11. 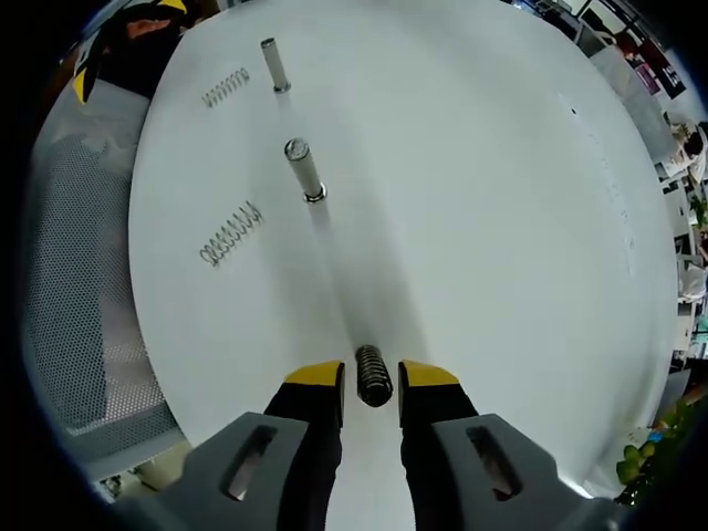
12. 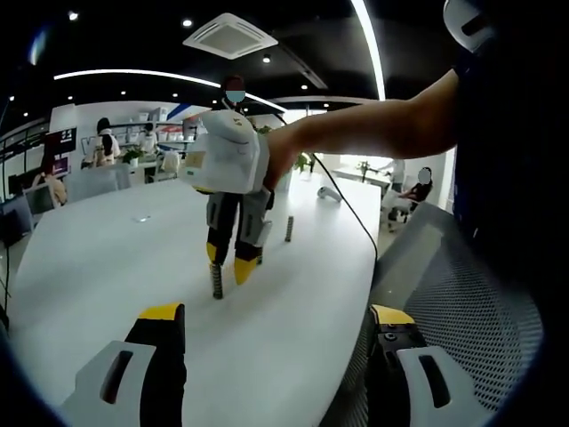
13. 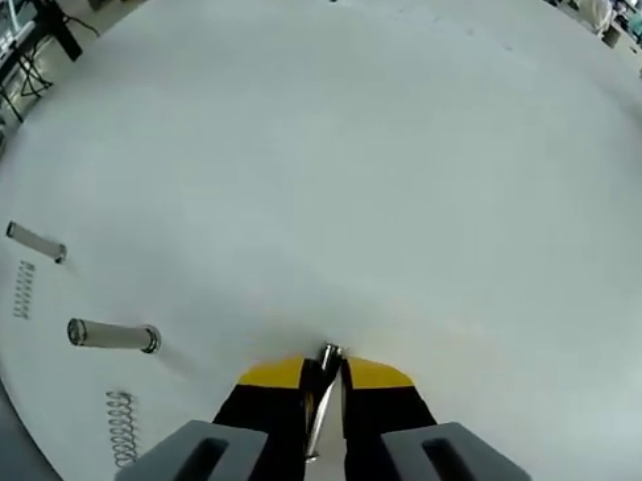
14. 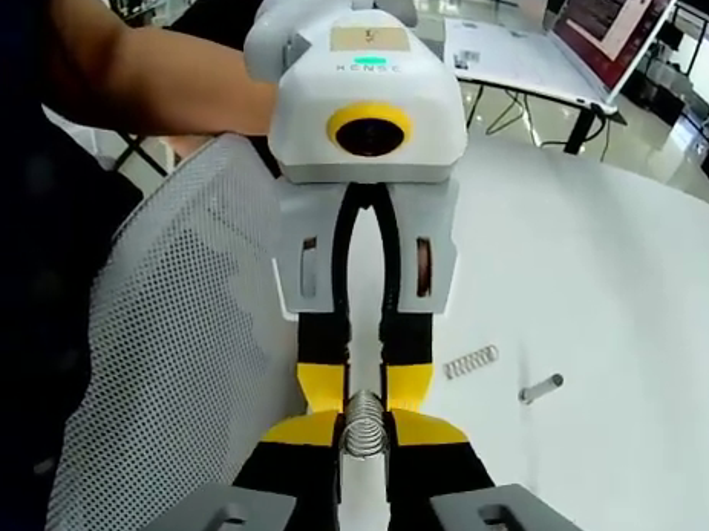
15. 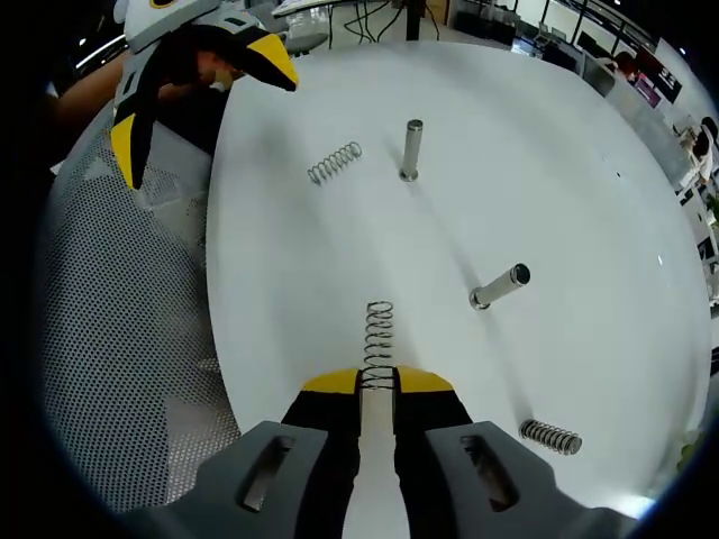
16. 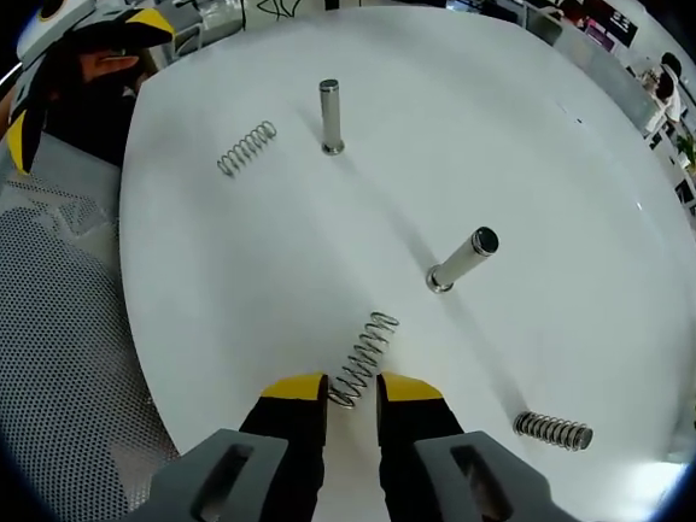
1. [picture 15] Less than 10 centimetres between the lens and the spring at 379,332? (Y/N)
N
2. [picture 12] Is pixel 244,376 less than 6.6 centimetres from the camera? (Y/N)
N
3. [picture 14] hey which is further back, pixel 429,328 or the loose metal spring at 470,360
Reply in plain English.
Seen from the camera, of pixel 429,328 and the loose metal spring at 470,360 the further one is the loose metal spring at 470,360.
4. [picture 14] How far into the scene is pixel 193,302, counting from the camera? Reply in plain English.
As far as I can tell, pixel 193,302 is 20.8 centimetres from the camera.
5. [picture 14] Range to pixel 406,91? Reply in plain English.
Measured from the camera, pixel 406,91 is 8.4 centimetres away.
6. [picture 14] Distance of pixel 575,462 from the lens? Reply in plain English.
The distance between the camera and pixel 575,462 comes out to 21.1 centimetres.
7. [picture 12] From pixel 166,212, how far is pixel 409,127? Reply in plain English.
Between pixel 166,212 and pixel 409,127, the distance is 65.2 centimetres.
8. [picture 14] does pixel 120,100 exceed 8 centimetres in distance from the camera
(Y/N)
Y
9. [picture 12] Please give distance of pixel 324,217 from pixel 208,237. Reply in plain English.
The straight-line distance between pixel 324,217 and pixel 208,237 is 45.9 centimetres.
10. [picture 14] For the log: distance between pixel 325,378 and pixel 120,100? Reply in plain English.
distance from pixel 325,378 to pixel 120,100 is roughly 25.9 centimetres
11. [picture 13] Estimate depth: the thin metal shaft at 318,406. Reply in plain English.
The thin metal shaft at 318,406 sits 11.4 centimetres from the camera.
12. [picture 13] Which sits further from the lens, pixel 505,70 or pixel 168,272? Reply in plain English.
Of the pair pixel 168,272 and pixel 505,70, the one farther out is pixel 505,70.
